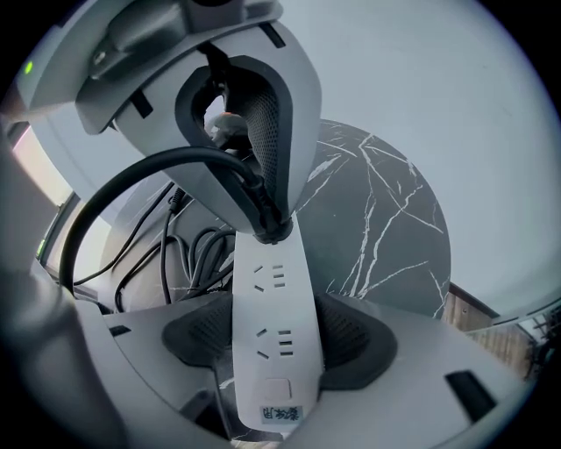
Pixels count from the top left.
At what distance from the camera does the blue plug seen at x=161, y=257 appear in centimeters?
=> blue plug not found
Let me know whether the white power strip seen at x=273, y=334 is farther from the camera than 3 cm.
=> yes
